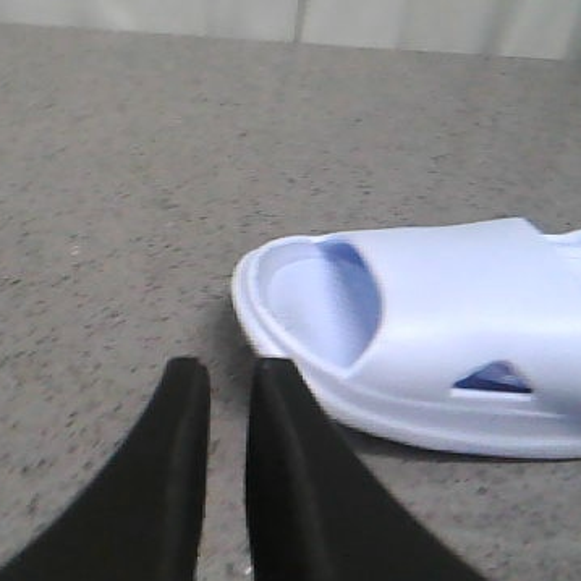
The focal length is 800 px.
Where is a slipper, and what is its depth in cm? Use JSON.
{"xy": [497, 337], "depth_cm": 26.9}
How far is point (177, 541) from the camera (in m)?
0.070
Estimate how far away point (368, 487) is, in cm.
8.0
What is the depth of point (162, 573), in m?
0.065
